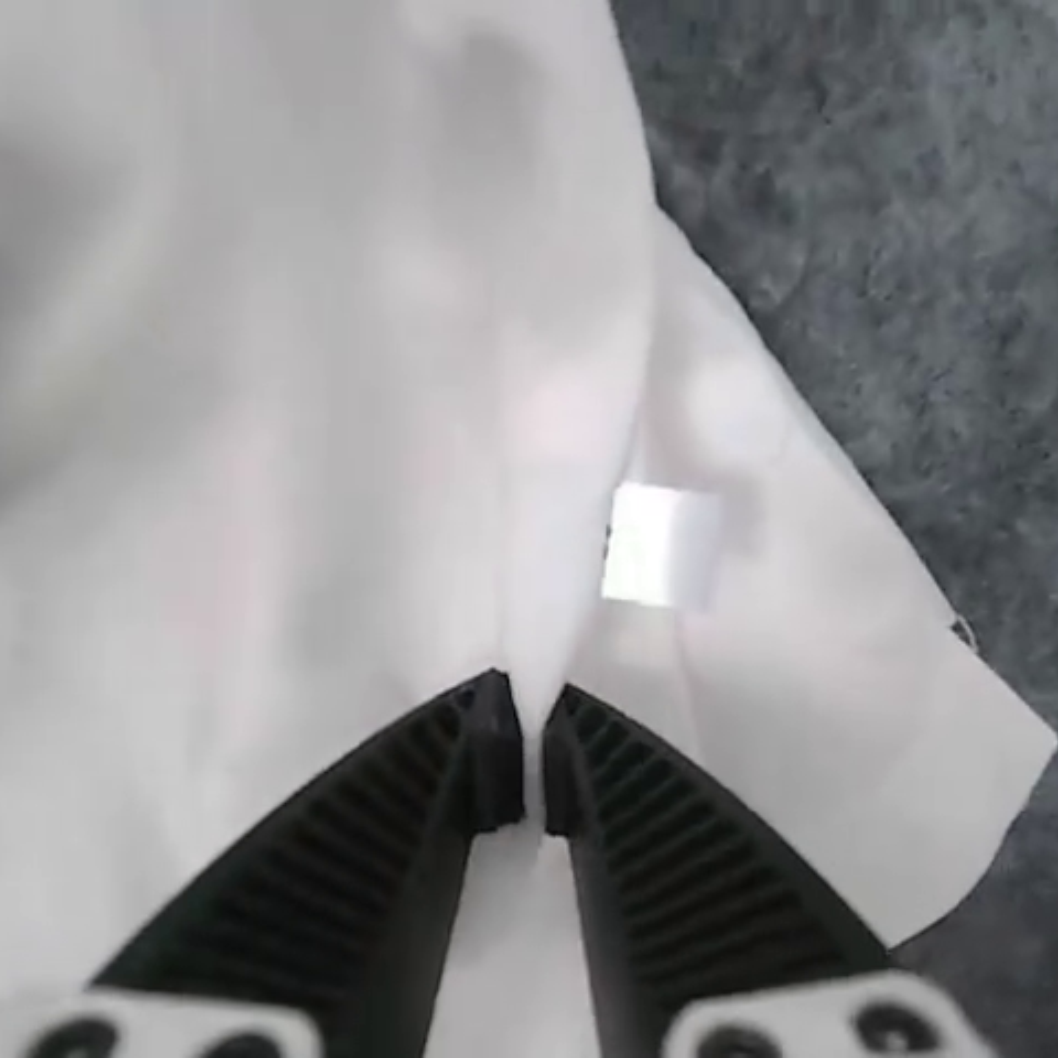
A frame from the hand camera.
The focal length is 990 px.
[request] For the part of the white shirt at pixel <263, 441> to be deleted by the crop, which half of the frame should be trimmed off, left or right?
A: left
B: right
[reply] A: left
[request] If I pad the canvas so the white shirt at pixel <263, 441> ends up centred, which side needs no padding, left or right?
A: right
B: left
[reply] A: right
